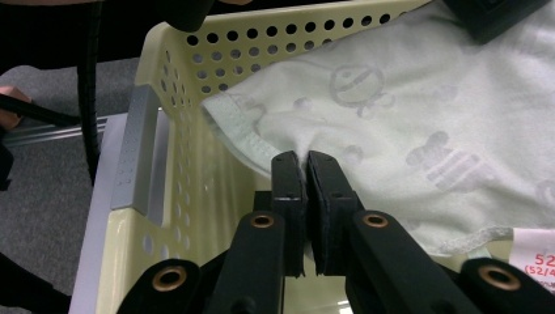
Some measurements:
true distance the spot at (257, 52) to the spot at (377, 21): 3.9 in
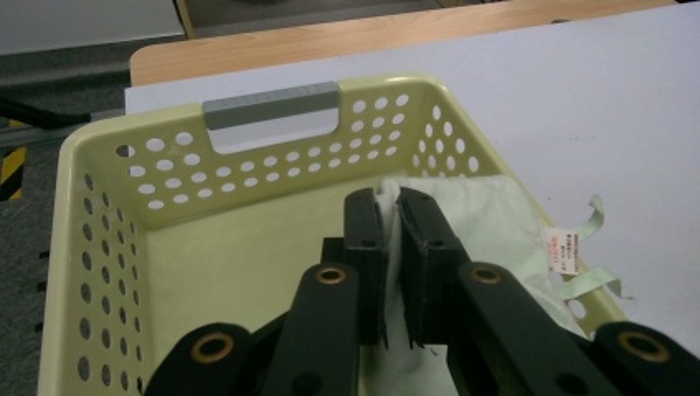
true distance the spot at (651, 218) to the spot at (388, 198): 11.3 in
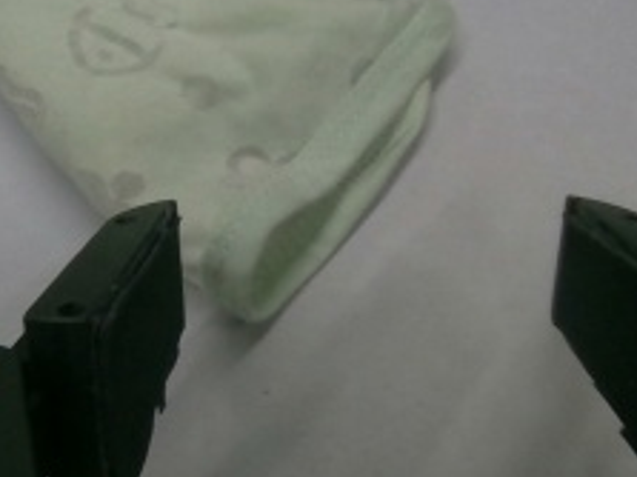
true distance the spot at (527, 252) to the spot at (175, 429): 3.1 in
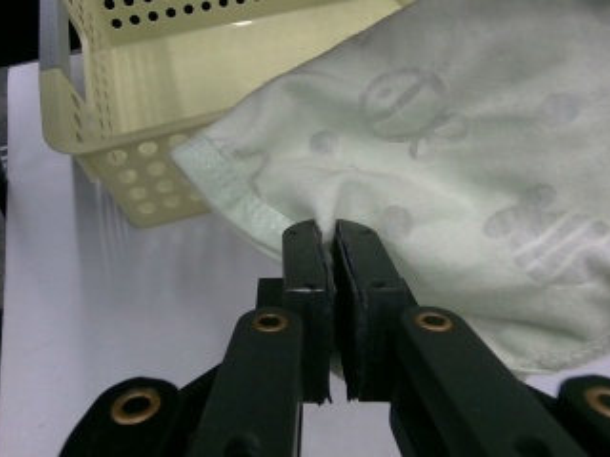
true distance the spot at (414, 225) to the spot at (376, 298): 1.7 in
